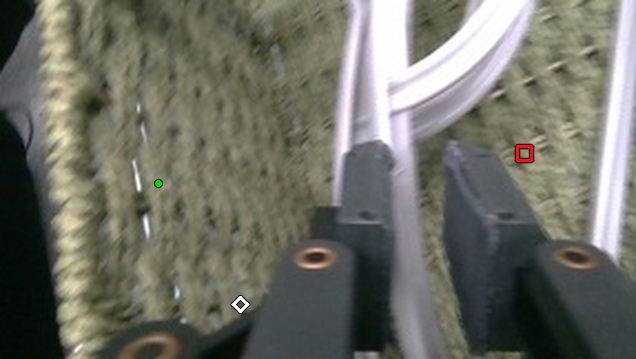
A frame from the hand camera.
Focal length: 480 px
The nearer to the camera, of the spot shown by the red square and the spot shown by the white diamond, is the spot shown by the white diamond.
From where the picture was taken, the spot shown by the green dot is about 12.2 cm away.
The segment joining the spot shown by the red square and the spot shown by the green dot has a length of 12.5 cm.
